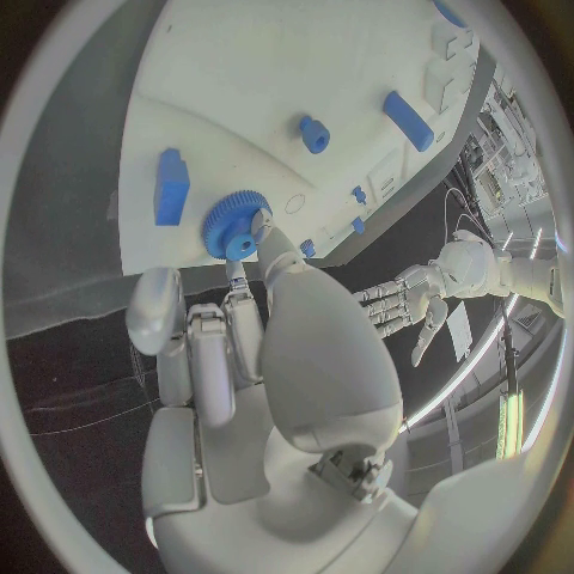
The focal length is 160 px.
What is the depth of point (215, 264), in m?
0.176
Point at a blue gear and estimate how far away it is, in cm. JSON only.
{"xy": [226, 232], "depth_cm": 11.4}
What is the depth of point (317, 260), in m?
0.399
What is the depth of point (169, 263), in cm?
12.4
